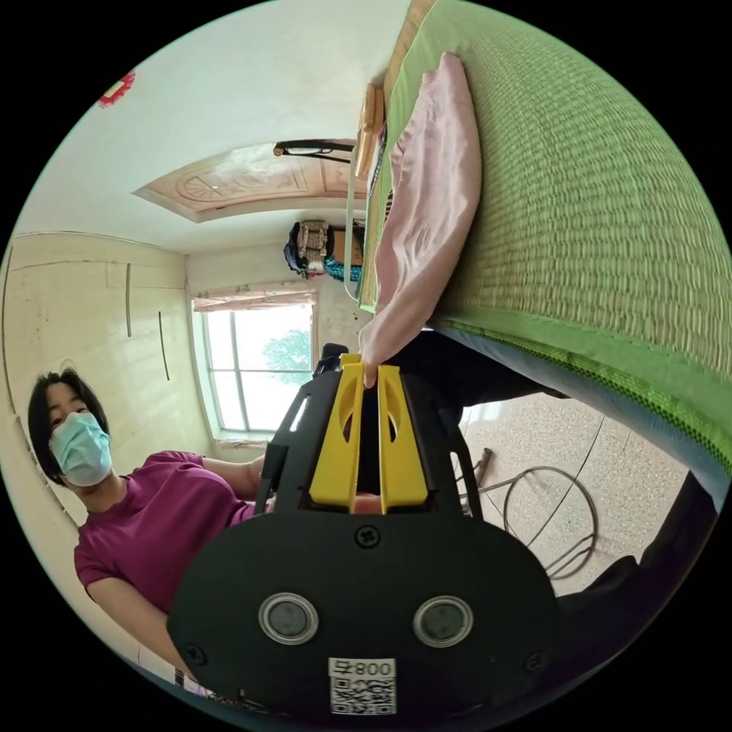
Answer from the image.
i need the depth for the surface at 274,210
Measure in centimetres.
I'd say 206.0 centimetres.
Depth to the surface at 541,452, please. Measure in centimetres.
About 72.3 centimetres.
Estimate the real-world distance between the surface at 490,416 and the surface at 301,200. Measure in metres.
Straight line: 2.942 metres.
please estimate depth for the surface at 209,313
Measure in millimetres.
Estimated at 3411 millimetres.
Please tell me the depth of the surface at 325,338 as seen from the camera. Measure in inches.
Roughly 150.2 inches from the viewpoint.
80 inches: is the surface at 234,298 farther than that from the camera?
yep
